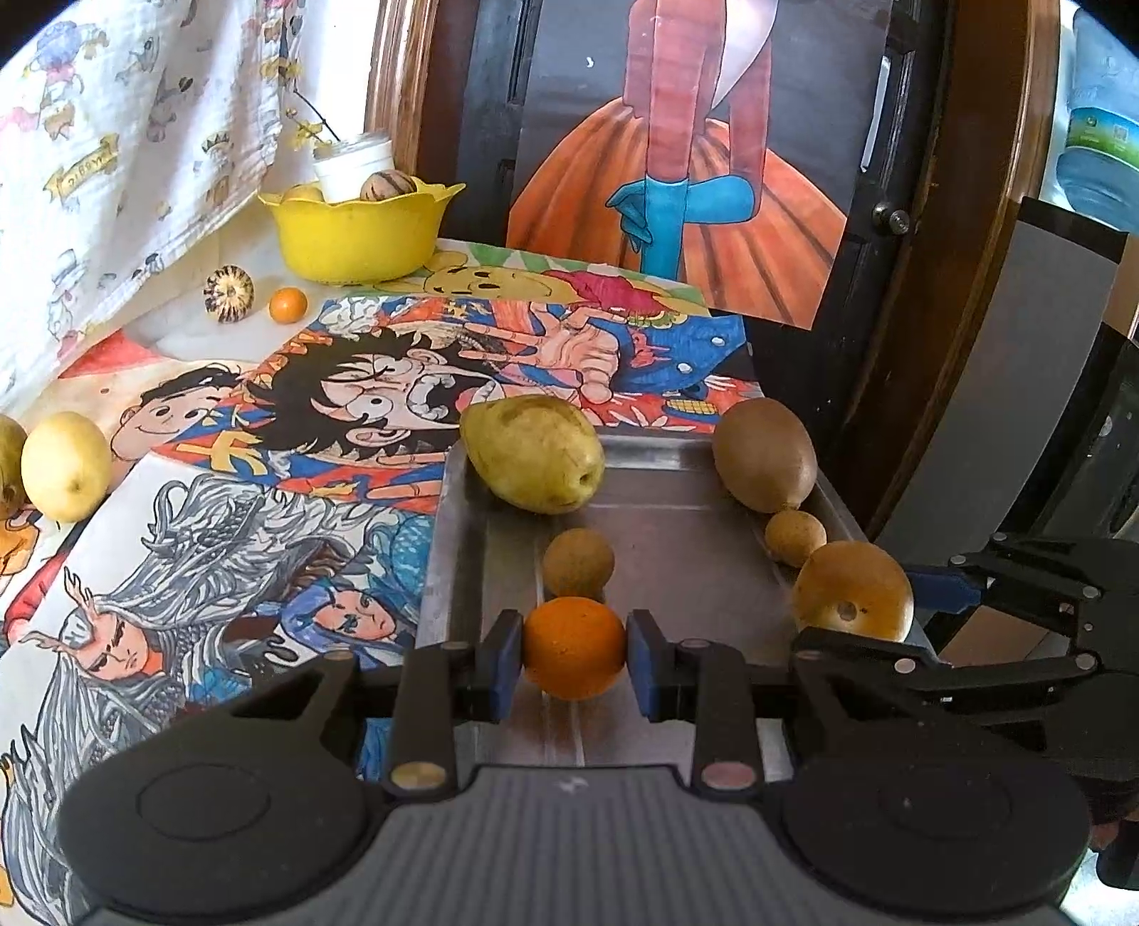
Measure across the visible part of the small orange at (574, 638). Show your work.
Real size ≈ 2.9 cm
Endpoints: (574, 597), (574, 700)
Apparent size = 700 - 597 = 103 px
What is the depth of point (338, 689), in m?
0.080
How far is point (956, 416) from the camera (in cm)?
65.1
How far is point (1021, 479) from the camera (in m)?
0.505
